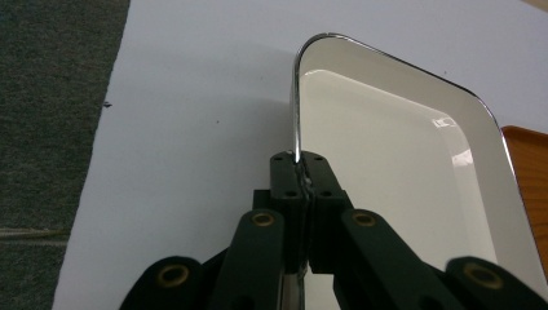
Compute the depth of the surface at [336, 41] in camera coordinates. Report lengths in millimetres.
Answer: About 157 millimeters
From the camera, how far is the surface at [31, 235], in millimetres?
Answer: About 649 millimeters
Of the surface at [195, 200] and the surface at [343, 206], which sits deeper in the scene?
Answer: The surface at [195, 200]
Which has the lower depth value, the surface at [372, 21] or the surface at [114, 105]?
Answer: The surface at [114, 105]
